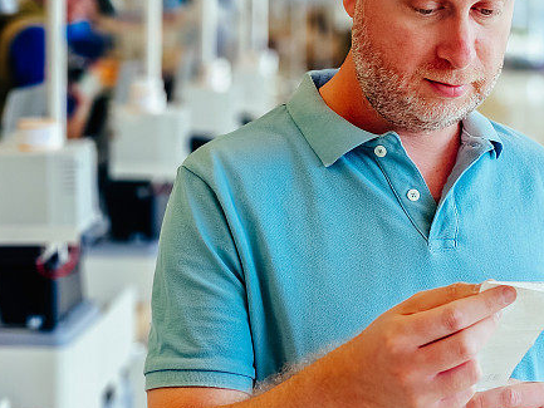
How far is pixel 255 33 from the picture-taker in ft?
25.2

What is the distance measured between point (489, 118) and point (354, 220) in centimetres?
29

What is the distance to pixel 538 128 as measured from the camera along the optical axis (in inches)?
85.2

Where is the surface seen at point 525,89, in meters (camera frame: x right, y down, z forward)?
(1.02, -0.46, 4.18)

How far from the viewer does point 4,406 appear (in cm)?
225

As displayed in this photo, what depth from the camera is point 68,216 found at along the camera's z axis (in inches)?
98.5

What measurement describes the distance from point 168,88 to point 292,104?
3990mm

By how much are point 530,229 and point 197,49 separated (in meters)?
6.13

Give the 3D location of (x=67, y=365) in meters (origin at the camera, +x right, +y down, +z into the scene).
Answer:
(-0.51, 0.40, 2.69)

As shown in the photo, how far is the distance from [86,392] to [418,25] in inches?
75.9

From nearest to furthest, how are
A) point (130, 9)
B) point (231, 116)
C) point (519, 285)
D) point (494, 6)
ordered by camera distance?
1. point (519, 285)
2. point (494, 6)
3. point (231, 116)
4. point (130, 9)

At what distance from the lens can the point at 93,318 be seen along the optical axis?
2.91 metres

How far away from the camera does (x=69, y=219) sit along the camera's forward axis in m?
2.50

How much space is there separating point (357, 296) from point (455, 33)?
12.7 inches

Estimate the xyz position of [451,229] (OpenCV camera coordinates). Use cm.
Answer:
(22, 3, 126)

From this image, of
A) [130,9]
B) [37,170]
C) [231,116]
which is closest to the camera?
[37,170]

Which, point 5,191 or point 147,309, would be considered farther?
point 147,309

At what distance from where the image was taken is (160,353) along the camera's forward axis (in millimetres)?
1214

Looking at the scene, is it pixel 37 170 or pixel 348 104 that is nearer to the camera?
pixel 348 104

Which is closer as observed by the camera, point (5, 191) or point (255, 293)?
point (255, 293)

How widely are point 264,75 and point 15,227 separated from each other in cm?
417

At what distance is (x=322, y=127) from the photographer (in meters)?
1.29

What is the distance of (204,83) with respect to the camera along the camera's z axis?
17.0 feet
